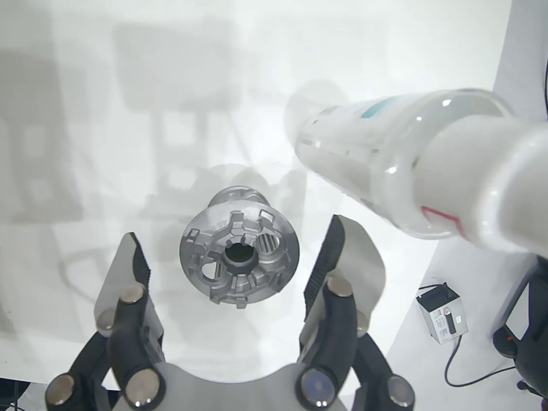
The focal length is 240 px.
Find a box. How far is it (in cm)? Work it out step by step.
Position in the image: (441, 305)
Endpoints: (425, 320), (462, 306)
Size in the image = sqrt((462 - 425)^2 + (320 - 306)^2) = 40 px
Physical size ≈ 13.5 cm
Depth = focal length * physical size / size in the image = 240 * 13.5 / 40 = 81.0 cm
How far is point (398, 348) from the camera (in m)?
1.023
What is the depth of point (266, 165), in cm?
15.1
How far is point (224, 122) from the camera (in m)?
0.140
